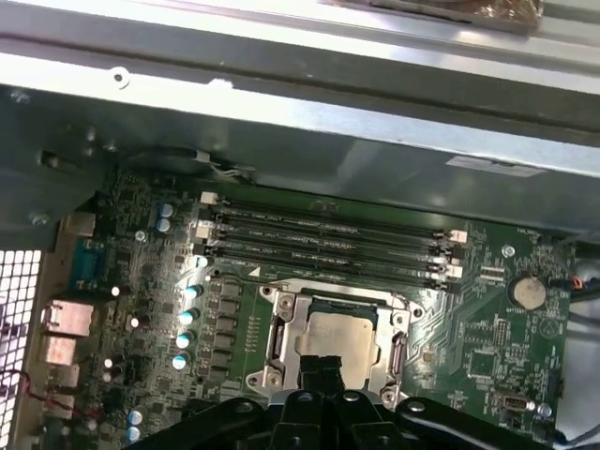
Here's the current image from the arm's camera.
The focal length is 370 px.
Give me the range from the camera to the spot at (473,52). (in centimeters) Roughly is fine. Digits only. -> 26
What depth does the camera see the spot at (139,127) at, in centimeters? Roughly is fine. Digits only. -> 15
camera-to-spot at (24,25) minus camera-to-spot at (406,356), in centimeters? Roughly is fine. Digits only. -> -15
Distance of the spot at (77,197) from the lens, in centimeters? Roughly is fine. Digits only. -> 17
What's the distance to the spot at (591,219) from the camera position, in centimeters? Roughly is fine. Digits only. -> 19
